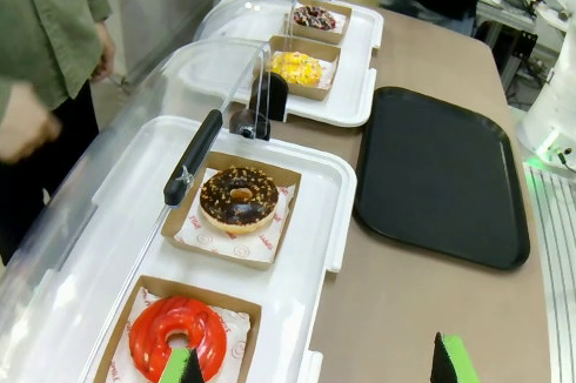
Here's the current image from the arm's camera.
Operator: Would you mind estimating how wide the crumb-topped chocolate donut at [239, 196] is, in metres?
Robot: 0.091
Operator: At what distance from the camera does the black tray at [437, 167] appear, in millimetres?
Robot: 626
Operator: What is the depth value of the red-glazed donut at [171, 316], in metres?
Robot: 0.388
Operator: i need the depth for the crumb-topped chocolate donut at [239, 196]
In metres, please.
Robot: 0.504
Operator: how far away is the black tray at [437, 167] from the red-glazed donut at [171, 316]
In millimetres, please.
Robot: 453
